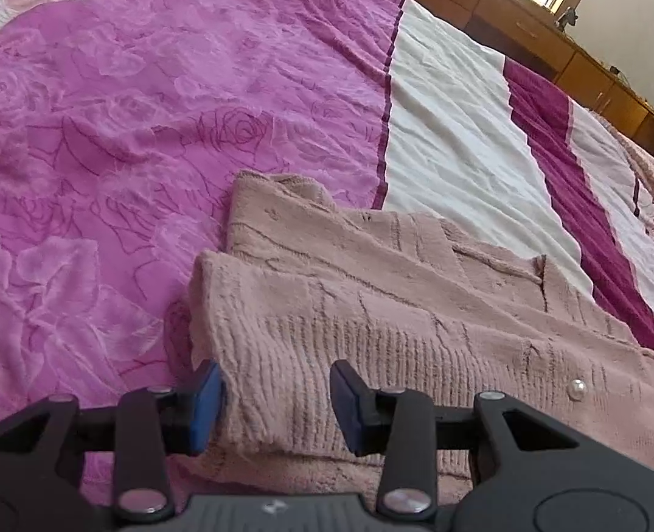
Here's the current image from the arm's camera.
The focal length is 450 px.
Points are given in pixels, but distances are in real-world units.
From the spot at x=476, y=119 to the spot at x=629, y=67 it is 2720 mm.
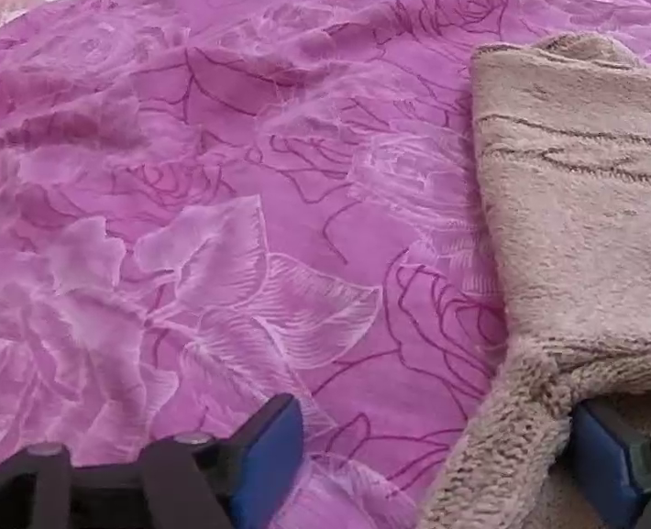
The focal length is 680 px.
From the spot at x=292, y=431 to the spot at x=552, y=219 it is 104 mm.
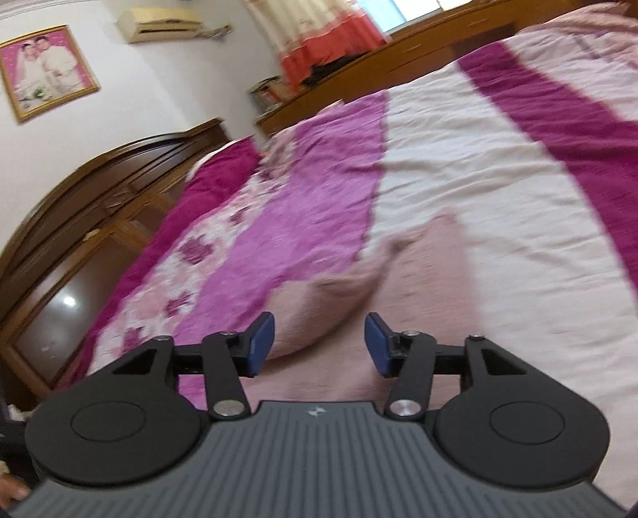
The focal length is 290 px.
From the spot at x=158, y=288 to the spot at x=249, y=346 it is 759 mm.
